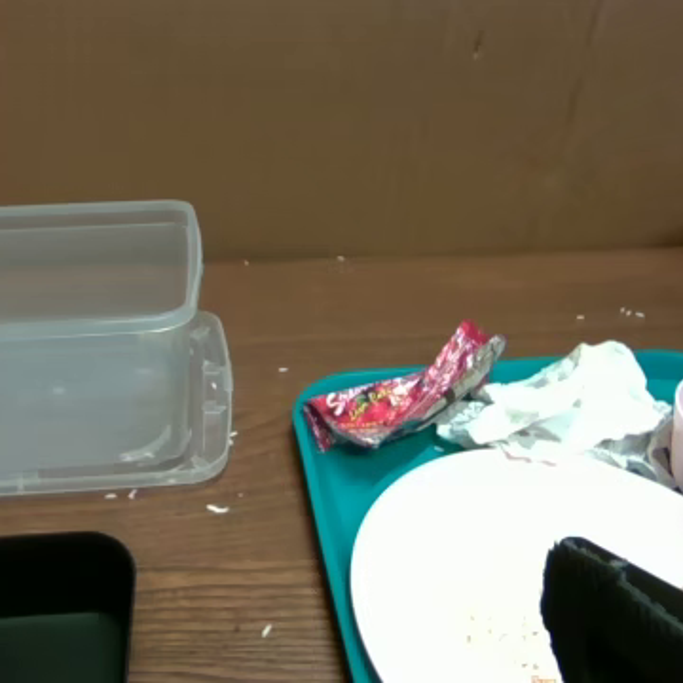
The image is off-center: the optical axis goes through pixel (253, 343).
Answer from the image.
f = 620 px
What would the camera-frame (x right, y down, z forward) coordinates of the red snack wrapper be, in inches, if you shifted the origin to the gripper's fingertips? (2.8, 0.3, 10.6)
